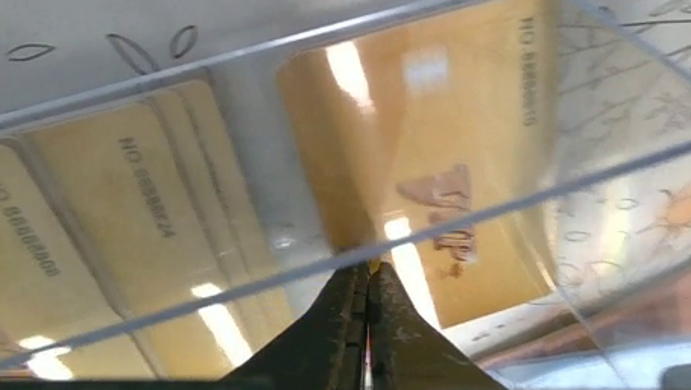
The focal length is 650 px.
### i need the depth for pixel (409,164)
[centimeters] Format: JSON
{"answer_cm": 14.2}

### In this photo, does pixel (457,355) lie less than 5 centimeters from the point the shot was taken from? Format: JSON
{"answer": false}

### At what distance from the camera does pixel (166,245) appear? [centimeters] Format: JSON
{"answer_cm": 13.9}

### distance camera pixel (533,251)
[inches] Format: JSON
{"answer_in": 6.7}

